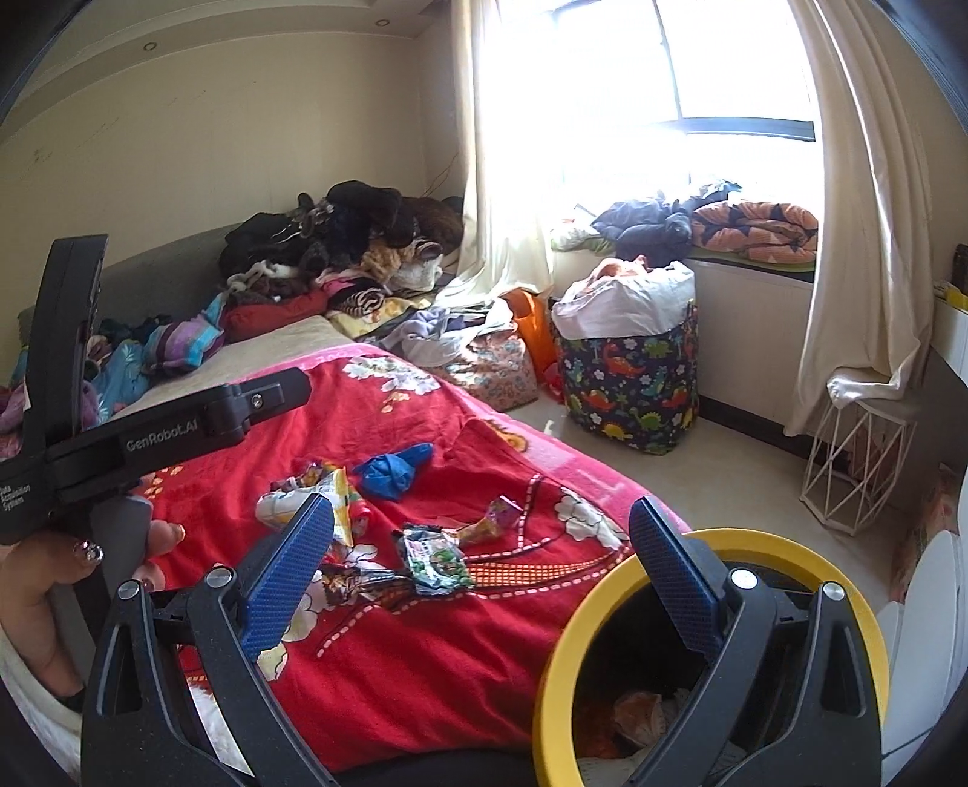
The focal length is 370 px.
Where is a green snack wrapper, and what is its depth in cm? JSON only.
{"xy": [435, 559], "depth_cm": 26.3}
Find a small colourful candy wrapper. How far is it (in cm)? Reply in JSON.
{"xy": [492, 520], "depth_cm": 30.7}
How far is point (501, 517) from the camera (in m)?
0.307
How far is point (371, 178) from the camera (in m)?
2.233
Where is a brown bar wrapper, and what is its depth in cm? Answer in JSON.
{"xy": [356, 585], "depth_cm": 23.9}
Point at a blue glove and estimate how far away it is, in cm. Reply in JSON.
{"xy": [389, 471], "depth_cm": 36.8}
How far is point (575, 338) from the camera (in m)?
1.190
